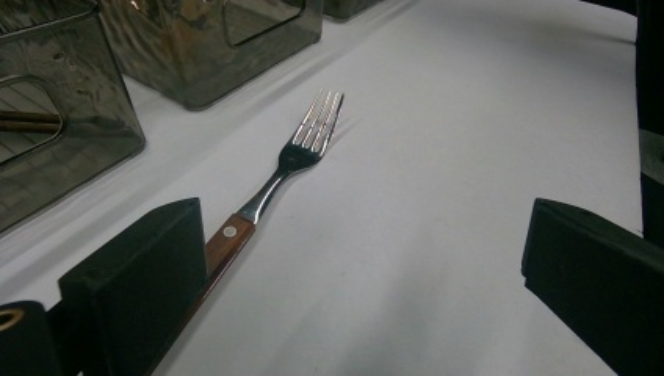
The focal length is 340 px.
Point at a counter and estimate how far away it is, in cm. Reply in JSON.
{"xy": [470, 118], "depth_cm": 25.0}
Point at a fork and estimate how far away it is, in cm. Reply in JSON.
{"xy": [303, 148], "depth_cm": 20.7}
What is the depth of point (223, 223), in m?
0.167
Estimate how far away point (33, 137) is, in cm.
18.4
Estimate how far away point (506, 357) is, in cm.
13.7
